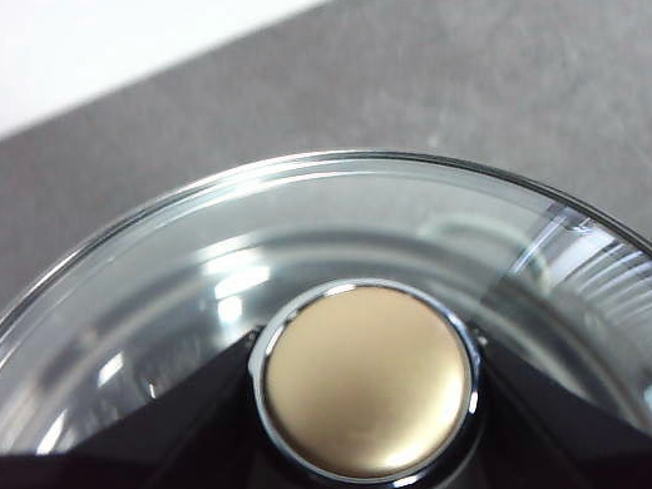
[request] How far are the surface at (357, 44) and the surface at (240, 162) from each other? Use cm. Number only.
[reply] 22.5
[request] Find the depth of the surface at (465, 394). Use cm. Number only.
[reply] 9.6
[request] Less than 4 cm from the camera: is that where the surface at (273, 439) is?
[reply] No.
